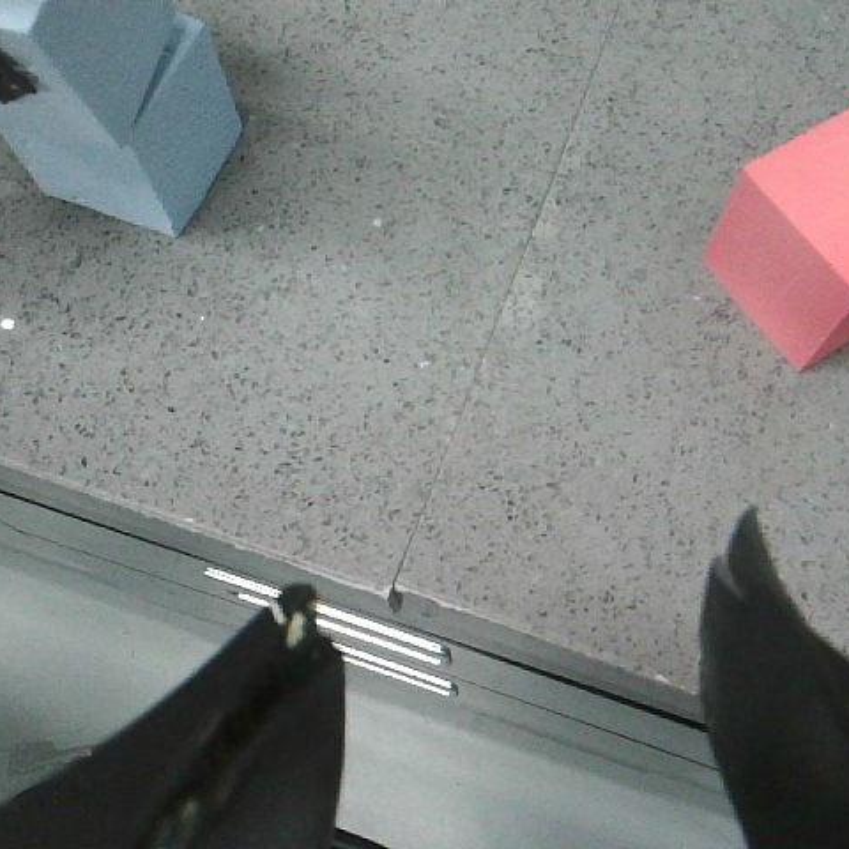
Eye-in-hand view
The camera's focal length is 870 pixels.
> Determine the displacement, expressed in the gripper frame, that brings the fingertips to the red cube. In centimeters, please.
It needs 11.2 cm to the right, 2.5 cm up and 20.2 cm forward.
